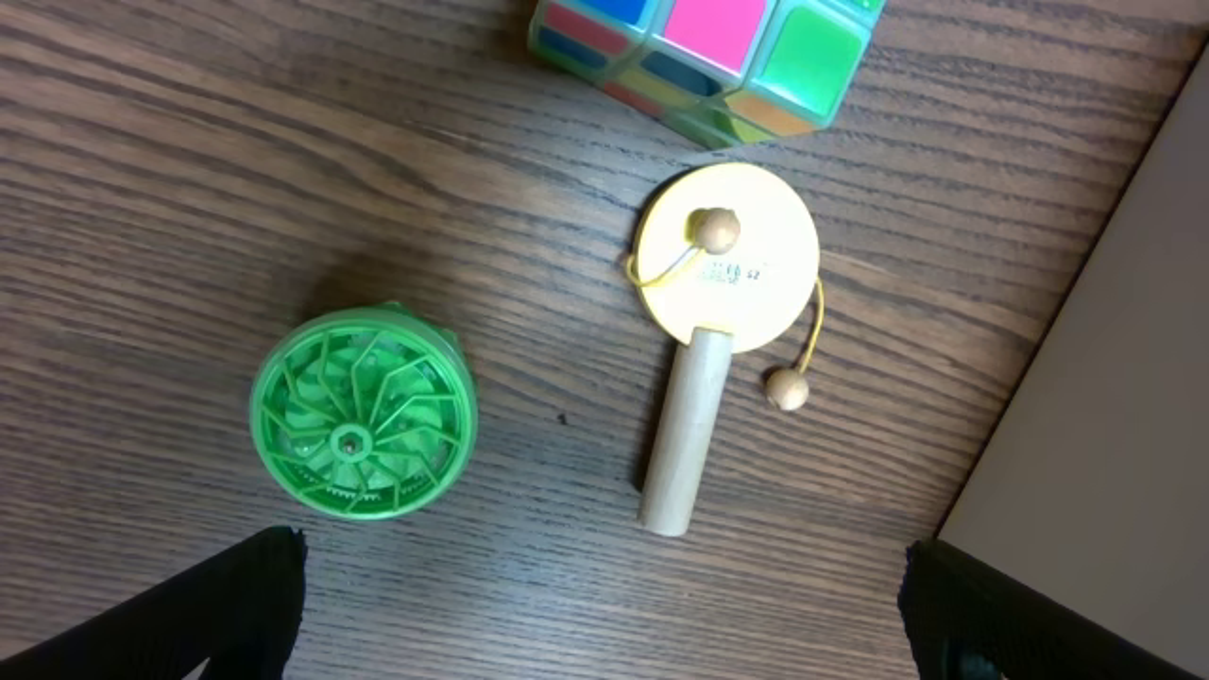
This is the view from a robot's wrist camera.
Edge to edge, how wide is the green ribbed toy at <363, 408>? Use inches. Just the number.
2.0
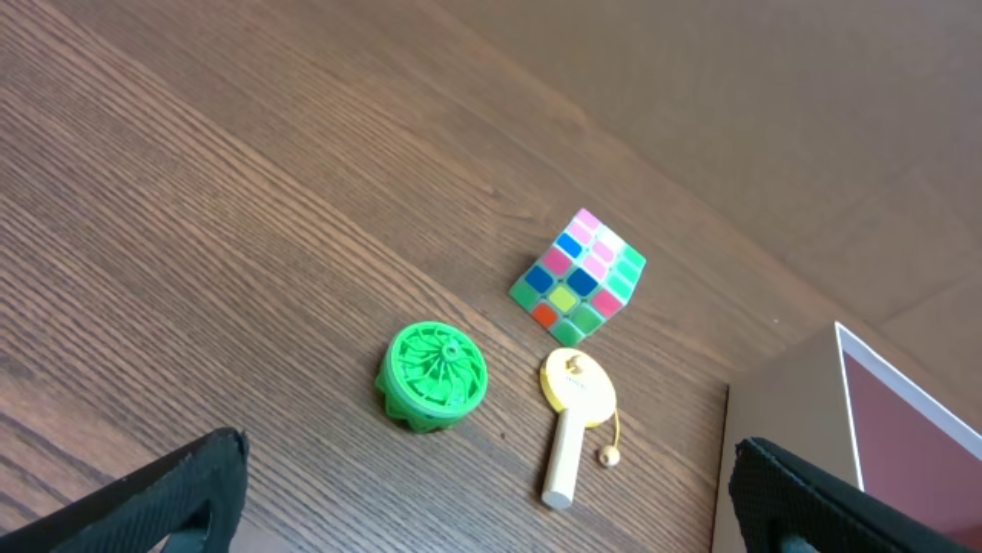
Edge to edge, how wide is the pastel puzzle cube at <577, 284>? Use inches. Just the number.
2.9
